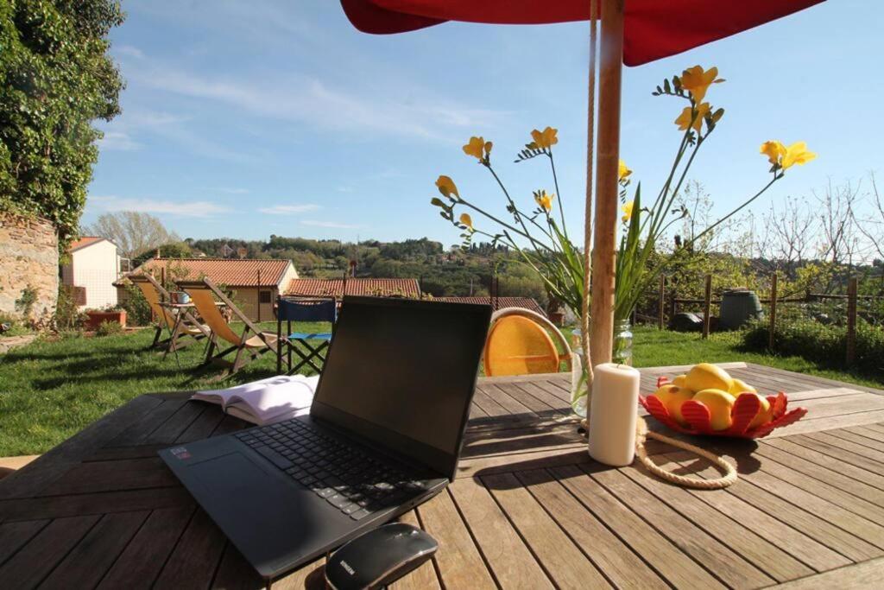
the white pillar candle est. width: 2.3 in.
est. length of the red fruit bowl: 8.9 in.
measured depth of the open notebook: 33.4 in.
